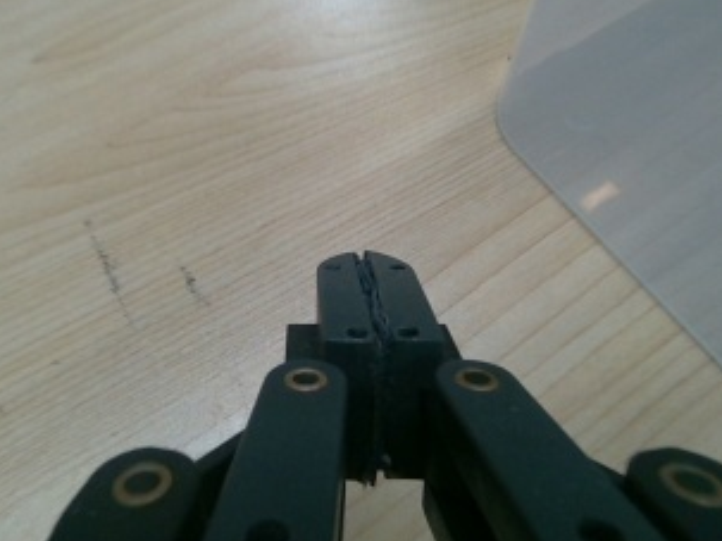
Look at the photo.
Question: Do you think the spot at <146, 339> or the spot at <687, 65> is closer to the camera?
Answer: spot at <146, 339>

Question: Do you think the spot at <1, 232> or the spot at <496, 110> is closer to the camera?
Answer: spot at <1, 232>

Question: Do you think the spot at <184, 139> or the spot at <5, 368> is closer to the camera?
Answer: spot at <5, 368>

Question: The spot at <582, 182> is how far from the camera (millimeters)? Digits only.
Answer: 179

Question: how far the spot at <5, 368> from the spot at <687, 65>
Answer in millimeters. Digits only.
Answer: 255

